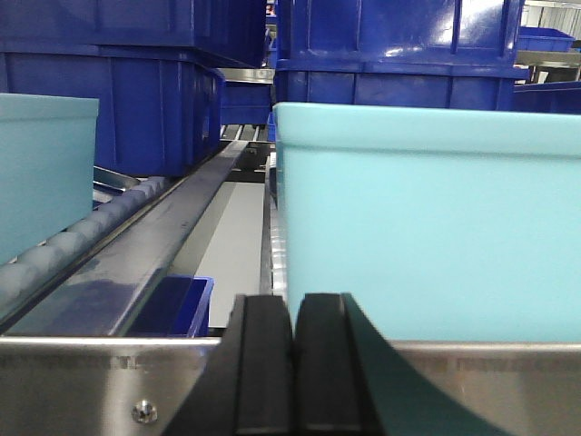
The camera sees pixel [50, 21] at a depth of 0.57 metres.
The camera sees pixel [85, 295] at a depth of 0.25 metres.
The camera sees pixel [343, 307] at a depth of 0.11 metres.
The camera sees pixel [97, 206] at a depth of 0.46 metres.
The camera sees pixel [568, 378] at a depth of 0.21 metres.
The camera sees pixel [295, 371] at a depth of 0.08 metres.
